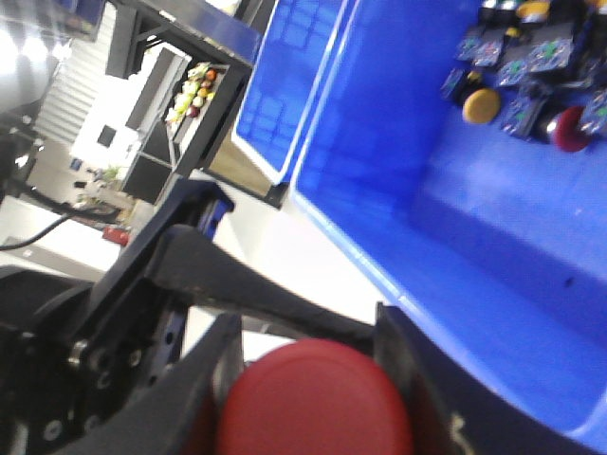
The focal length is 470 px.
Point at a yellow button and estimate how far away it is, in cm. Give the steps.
Position in the image: (481, 106)
Endpoints: (463, 106), (500, 106)
Apparent size = 500 − 463 = 37 px
Physical size ≈ 3.8 cm
Distance = focal length × physical size / apparent size = 470 × 3.8 / 37 = 48.3 cm
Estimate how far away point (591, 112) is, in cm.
37.4
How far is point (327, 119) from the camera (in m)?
0.54
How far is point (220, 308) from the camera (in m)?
0.16
